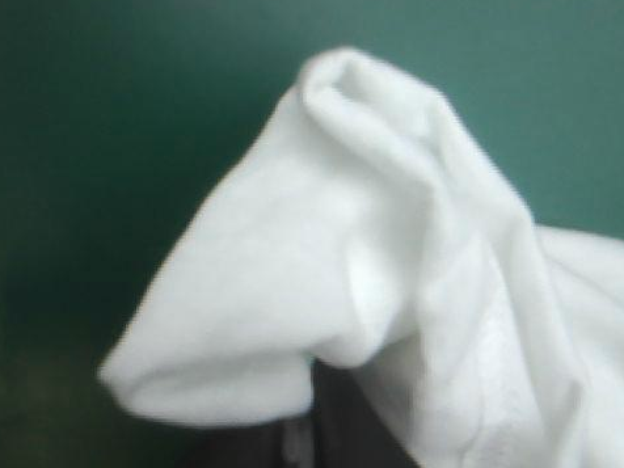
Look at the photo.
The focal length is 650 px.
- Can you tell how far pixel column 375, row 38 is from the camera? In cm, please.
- 11.5 cm
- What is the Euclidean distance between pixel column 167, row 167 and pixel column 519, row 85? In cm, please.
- 6.6 cm
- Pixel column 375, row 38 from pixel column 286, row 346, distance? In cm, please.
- 5.6 cm
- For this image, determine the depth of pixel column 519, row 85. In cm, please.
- 12.0 cm
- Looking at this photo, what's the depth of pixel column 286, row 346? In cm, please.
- 10.7 cm
